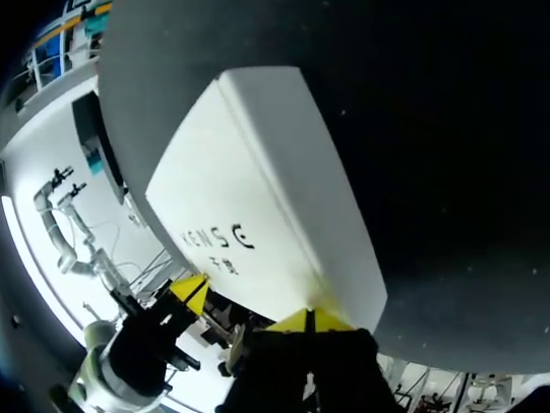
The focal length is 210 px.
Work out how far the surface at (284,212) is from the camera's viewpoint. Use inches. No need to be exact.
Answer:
approximately 3 in
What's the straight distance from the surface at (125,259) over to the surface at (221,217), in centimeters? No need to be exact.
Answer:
approximately 325 cm
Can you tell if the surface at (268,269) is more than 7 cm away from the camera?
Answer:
yes
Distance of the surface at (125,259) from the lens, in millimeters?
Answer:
approximately 2443 mm
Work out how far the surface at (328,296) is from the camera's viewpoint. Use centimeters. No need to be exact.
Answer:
approximately 8 cm
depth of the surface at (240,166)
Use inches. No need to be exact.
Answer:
approximately 3 in
